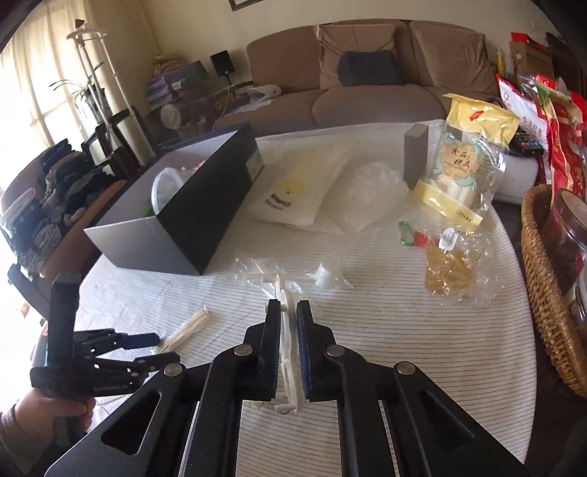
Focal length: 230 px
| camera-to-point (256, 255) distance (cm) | 32 |
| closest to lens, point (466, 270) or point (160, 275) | point (466, 270) |
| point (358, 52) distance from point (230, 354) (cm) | 151 |
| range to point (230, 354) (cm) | 8 |
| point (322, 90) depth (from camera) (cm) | 121 |
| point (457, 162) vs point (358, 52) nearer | point (457, 162) |
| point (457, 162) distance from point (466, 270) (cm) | 16 |
